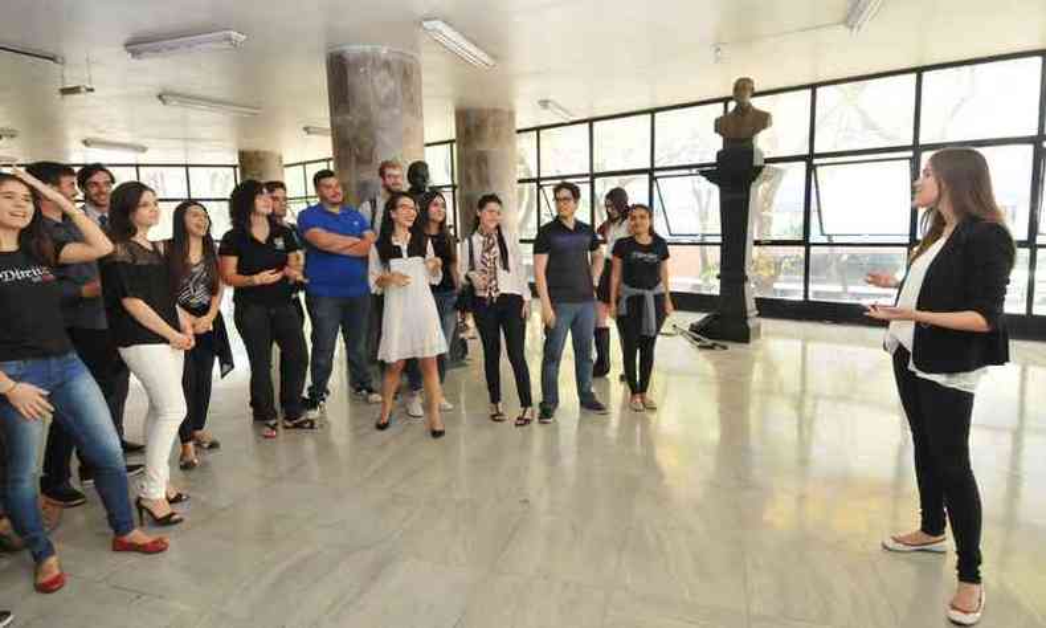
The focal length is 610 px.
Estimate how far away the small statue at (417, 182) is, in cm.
448.4
